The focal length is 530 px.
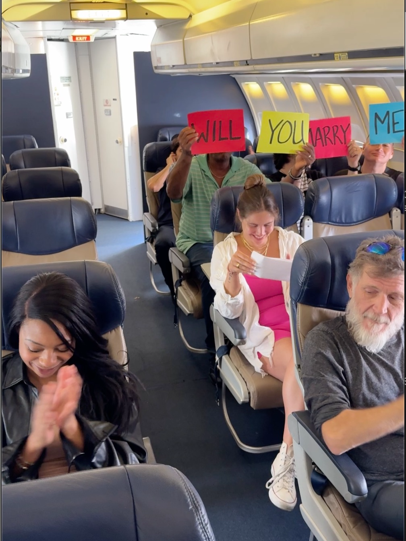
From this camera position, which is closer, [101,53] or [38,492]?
[38,492]

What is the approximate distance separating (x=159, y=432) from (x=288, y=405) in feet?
3.57

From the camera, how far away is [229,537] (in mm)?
2467

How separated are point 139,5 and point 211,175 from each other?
1.98m

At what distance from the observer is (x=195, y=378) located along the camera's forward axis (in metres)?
3.78

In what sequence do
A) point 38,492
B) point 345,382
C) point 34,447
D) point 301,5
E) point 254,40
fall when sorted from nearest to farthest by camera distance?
point 38,492
point 34,447
point 345,382
point 301,5
point 254,40

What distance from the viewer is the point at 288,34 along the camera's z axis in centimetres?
282

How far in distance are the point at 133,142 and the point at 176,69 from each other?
2.88 metres

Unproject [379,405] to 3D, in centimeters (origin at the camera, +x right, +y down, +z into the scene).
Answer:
(61, 47, 184)

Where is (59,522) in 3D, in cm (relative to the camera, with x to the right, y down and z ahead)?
(-22, 38, 80)

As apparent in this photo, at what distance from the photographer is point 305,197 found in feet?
11.9

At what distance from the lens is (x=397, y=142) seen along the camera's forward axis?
291 cm

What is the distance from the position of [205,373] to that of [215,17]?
2718 mm

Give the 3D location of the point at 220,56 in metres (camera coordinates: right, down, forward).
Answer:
(0.13, -1.59, 3.93)

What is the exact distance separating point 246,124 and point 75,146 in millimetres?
2824

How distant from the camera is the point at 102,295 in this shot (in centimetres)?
212

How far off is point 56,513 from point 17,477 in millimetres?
904

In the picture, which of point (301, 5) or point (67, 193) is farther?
point (67, 193)

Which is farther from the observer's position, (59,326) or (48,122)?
(48,122)

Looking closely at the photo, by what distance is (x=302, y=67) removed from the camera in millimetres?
2977

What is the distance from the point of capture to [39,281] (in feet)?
6.07

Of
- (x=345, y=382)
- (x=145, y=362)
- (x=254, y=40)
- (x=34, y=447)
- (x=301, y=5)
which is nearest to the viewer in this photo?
(x=34, y=447)

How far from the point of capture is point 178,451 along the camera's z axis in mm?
3043
